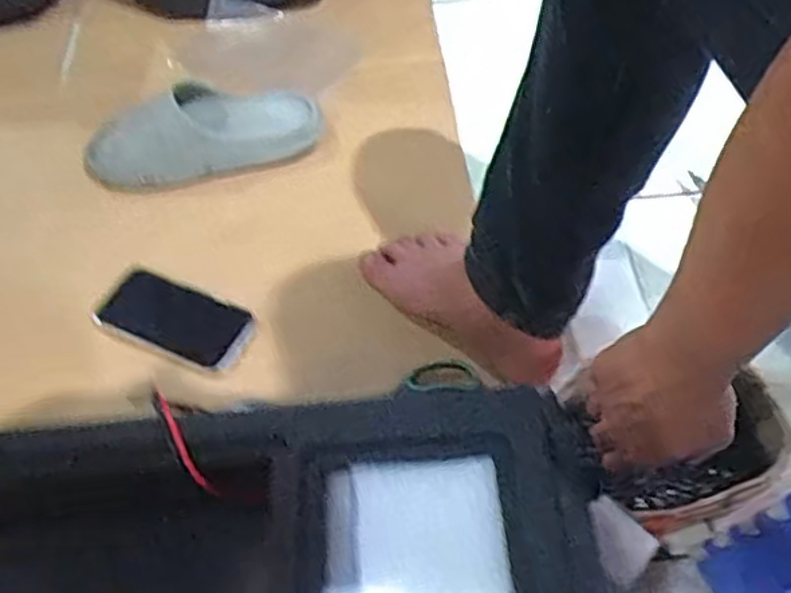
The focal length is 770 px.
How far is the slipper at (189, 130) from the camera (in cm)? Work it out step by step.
Edges: (83, 158), (317, 105)
Real size parallel to the image plane: about 28.7 cm
Size in pixels = sqrt((317 - 83)^2 + (158 - 105)^2) = 240 px
Depth = focal length * real size / size in pixels = 770 * 28.7 / 240 = 92.1 cm
